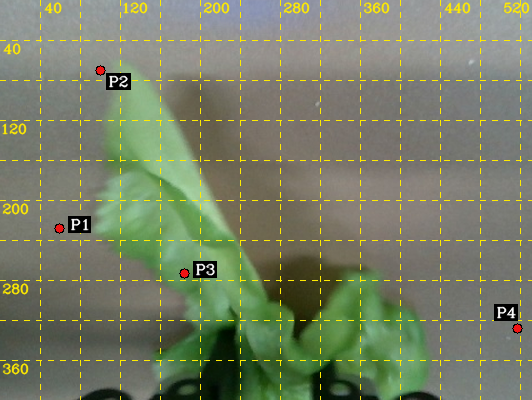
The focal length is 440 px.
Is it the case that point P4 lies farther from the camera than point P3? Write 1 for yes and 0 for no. 1
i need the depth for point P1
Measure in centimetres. 14.9cm
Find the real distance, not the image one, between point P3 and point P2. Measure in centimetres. 6.5cm
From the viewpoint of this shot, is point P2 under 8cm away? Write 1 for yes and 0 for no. 0
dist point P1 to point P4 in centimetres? 17.0cm
